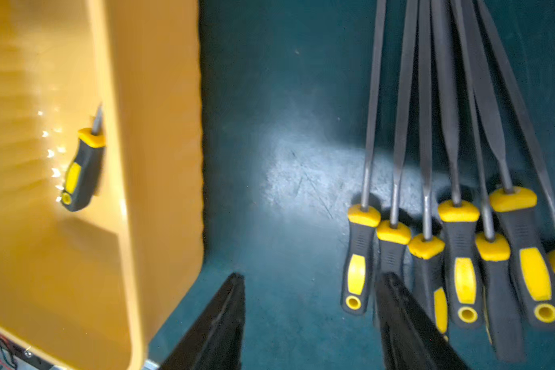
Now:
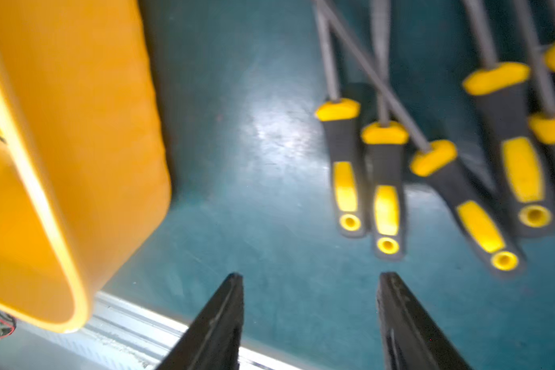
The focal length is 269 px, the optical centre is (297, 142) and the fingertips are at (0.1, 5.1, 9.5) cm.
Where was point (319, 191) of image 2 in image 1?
[330, 269]
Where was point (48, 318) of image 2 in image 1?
out of view
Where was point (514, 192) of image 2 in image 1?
[457, 295]
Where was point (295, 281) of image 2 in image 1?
[304, 346]
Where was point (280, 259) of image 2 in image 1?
[291, 325]
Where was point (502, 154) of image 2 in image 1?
[454, 266]
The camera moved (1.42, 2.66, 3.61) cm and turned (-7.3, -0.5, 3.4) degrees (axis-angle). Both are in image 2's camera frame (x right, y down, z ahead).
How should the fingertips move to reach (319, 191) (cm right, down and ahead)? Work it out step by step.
Same point in image 1: (330, 269)
Lens distortion: small, but non-square pixels can throw off triangulation
Depth by eye ≈ 13.4 cm
Right of the camera = (x - centre x) · depth / focal length = (319 - 297) · 13.4 / 269 = 1.1 cm
Down from the camera = (y - centre y) · depth / focal length = (191 - 142) · 13.4 / 269 = 2.4 cm
Offset = (right, down, depth) - fingertips = (1.1, 2.4, 13.4) - (0.1, 5.1, 9.5) = (1.0, -2.7, 3.9) cm
Between the fingers? no
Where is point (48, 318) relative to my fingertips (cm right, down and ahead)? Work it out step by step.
Same point in image 1: out of view, so can't triangulate
Depth by eye ≈ 11.6 cm
Right of the camera ≈ -10.8 cm
Down from the camera ≈ 7.1 cm
Offset = (right, down, depth) - fingertips = (-10.8, 7.1, 11.6) - (0.1, 5.1, 9.5) = (-10.9, 2.0, 2.1) cm
Between the fingers? no
